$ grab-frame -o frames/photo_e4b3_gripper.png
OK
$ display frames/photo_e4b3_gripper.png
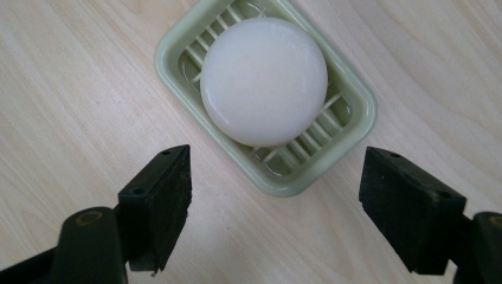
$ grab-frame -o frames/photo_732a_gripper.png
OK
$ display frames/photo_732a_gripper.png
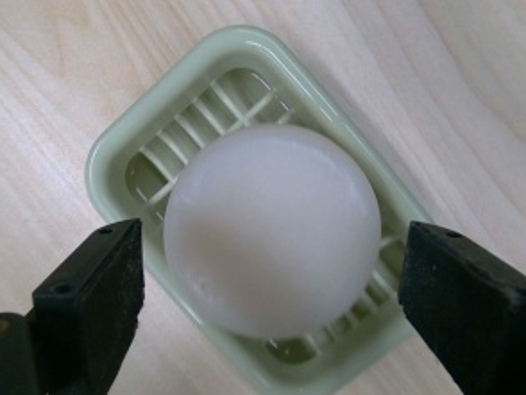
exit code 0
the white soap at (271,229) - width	2.5 inches.
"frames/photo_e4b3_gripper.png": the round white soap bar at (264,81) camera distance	5.0 inches.
